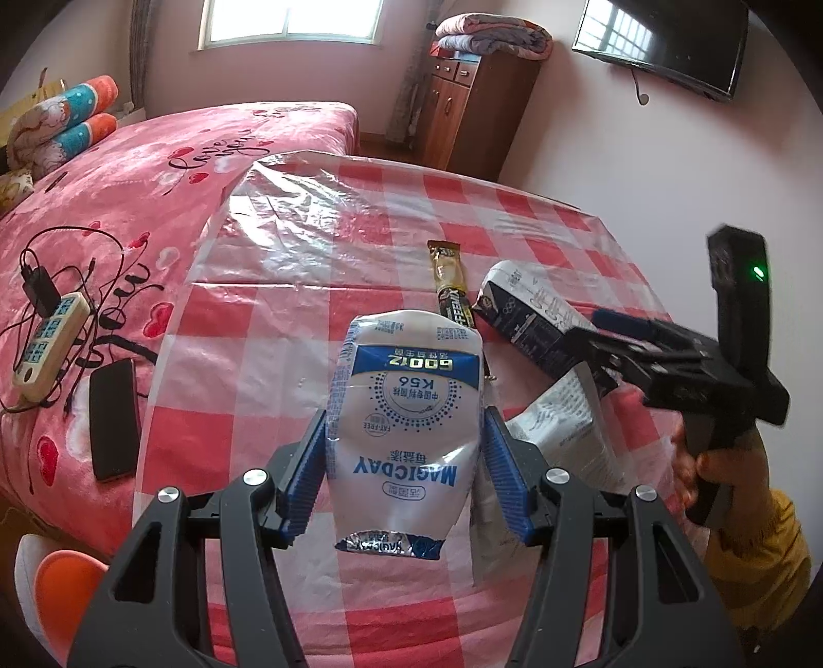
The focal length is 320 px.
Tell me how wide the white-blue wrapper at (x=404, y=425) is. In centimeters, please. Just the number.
5
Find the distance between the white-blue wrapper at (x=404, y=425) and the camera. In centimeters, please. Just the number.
10
